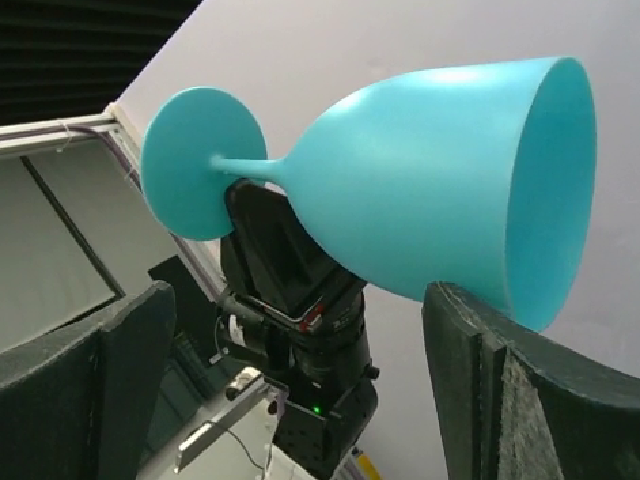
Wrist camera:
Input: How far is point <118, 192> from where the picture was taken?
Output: about 357.6 centimeters
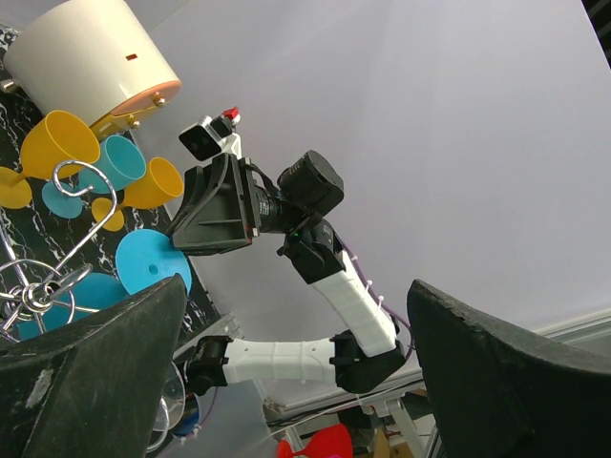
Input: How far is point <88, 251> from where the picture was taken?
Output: about 67.5 centimeters
